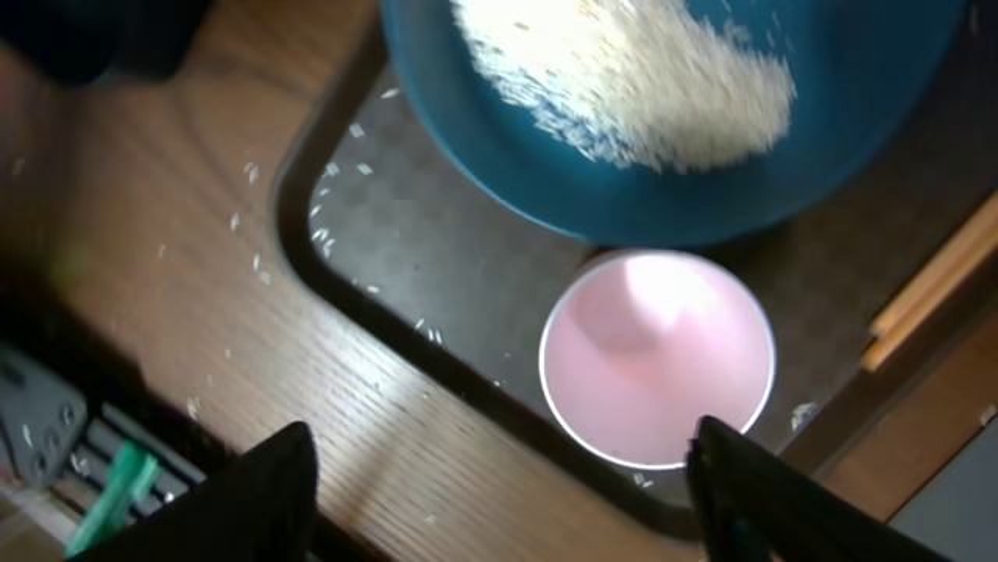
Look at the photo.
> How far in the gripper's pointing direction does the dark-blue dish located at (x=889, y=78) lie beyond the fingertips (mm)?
126 millimetres
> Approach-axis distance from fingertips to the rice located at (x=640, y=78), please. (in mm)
169 millimetres
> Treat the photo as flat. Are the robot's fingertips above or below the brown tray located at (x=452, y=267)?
below
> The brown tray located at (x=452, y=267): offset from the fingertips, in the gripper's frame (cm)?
2 centimetres left; 3 centimetres down; 16 centimetres forward
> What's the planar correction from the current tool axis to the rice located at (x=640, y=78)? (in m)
0.06 metres right; 0.06 metres up
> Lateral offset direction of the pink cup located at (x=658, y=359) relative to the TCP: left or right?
right
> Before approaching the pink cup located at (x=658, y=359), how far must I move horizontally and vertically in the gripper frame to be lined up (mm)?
79 millimetres right; 67 millimetres down
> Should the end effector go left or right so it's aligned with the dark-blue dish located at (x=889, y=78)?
right
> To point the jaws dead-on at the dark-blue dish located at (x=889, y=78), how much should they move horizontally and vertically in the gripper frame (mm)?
143 millimetres right; 62 millimetres up
